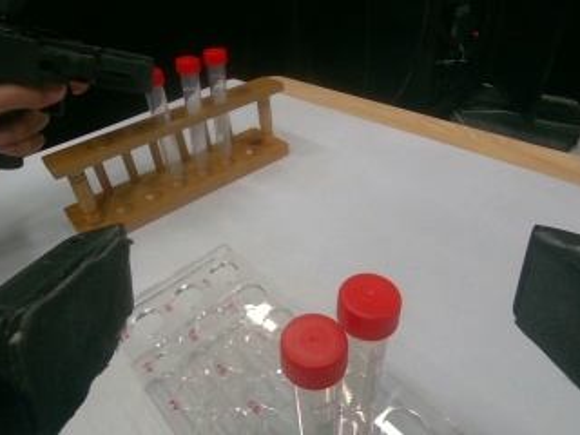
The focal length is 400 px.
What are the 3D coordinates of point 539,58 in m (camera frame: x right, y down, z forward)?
(0.928, -0.592, 1.476)

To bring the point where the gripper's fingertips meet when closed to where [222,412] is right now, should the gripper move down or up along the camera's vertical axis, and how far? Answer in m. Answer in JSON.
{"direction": "down", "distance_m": 0.074}

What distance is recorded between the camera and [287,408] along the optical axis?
161 mm

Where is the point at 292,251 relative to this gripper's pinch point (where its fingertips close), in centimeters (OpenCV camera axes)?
(-0.4, 2.2, 22.3)

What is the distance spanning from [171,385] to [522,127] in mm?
1996

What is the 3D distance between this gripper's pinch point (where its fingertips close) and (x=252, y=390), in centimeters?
9.0

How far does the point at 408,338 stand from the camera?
26.2cm

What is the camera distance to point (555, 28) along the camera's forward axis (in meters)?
1.36

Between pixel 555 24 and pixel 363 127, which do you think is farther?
pixel 555 24

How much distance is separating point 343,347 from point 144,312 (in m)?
0.13

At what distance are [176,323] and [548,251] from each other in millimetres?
168

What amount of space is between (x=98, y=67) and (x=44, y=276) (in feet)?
0.89

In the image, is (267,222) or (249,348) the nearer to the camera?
(249,348)

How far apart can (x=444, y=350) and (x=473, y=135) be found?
0.35 metres

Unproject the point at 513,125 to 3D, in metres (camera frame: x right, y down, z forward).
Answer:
(1.010, -0.414, 1.790)

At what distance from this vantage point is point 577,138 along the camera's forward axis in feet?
5.44

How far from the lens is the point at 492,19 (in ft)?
6.10

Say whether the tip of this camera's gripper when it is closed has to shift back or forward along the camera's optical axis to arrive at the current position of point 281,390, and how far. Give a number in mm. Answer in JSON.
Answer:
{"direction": "forward", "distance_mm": 55}

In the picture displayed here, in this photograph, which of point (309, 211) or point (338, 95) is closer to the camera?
point (309, 211)

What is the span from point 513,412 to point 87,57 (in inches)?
14.03

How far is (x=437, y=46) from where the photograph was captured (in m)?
1.58

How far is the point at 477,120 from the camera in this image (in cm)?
185.9

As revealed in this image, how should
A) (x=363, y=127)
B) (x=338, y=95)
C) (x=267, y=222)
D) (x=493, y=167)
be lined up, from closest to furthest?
(x=267, y=222)
(x=493, y=167)
(x=363, y=127)
(x=338, y=95)

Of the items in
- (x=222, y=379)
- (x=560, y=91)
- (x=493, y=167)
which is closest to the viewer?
(x=222, y=379)

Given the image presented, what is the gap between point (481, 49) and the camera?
1927 mm

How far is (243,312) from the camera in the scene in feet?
0.66

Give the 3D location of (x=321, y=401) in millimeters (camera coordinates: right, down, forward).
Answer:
(10, 58, 124)
